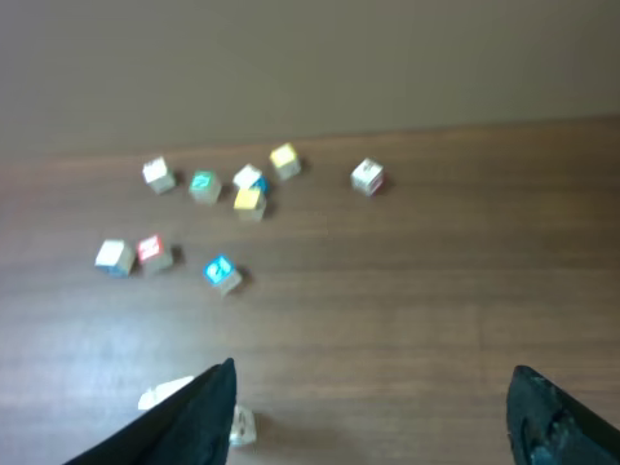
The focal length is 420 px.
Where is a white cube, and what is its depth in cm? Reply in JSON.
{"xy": [115, 256], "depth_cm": 53.0}
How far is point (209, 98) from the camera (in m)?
0.59
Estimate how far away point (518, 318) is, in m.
0.48
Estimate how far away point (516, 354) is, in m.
0.46
